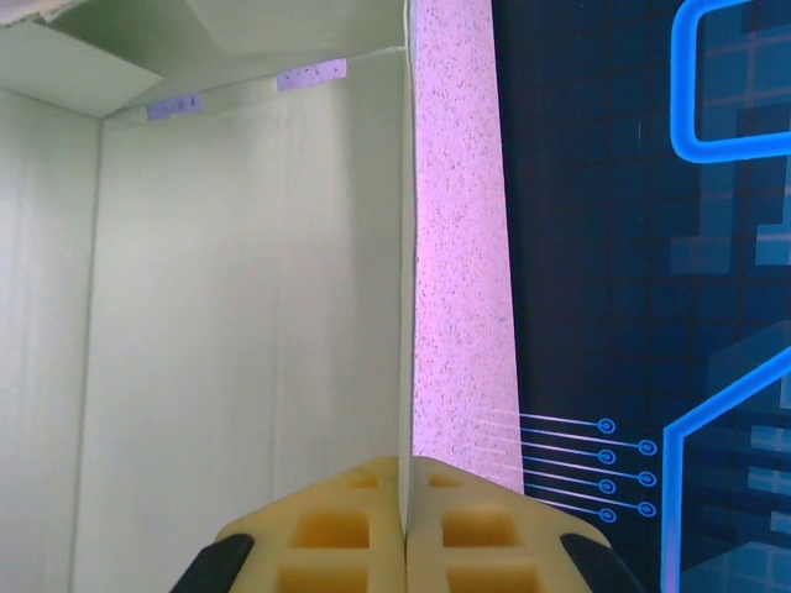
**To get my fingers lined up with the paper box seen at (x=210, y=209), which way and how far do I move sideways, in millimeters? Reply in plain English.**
Measured left/right from the fingertips, the paper box sits 52 millimetres to the left.

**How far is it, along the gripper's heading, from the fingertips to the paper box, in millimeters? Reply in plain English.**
The along-axis distance from the fingertips to the paper box works out to 59 millimetres.

